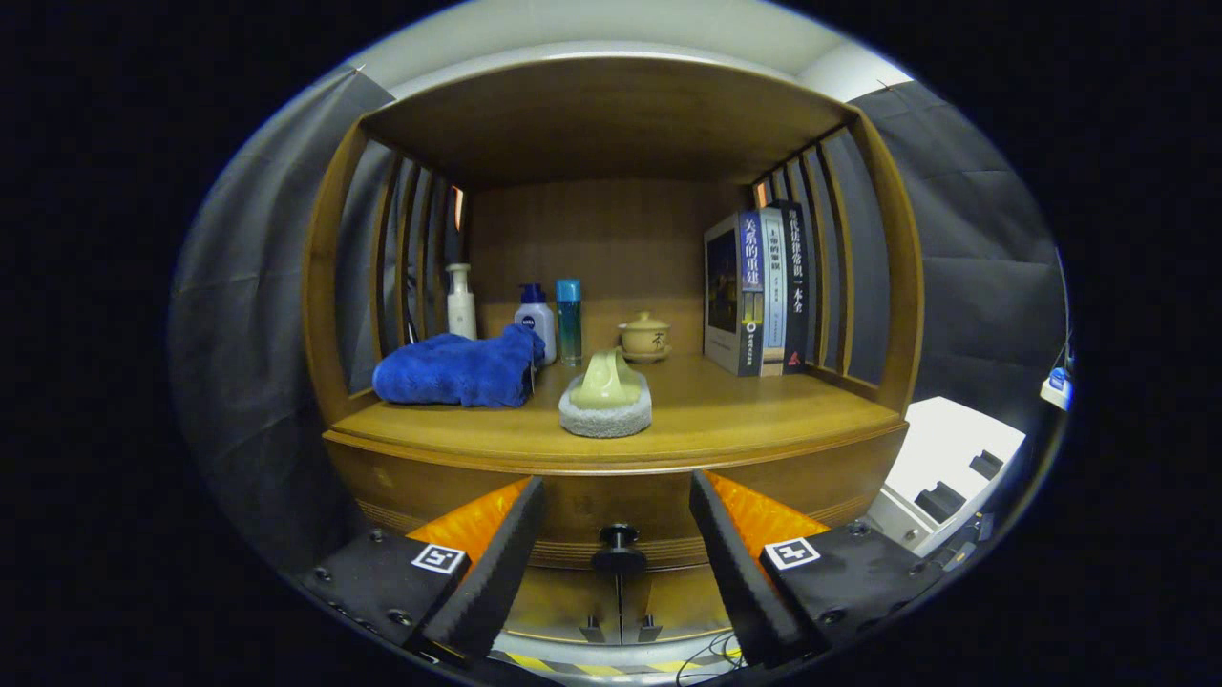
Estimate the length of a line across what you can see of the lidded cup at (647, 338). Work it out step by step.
Real size ≈ 7.7 cm
Edges: (619, 338), (669, 338)
Size in pixels = 669 − 619 = 50 px
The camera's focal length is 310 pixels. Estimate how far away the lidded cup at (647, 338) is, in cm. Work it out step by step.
Depth = focal length × real size ÷ size in pixels = 310 × 7.7 ÷ 50 = 47.7 cm
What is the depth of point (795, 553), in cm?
6.1
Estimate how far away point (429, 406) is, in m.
0.272
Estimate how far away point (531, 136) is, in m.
0.306
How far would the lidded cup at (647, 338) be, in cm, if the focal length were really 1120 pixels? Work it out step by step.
Depth = focal length × real size ÷ size in pixels = 1120 × 7.7 ÷ 50 = 172.5 cm
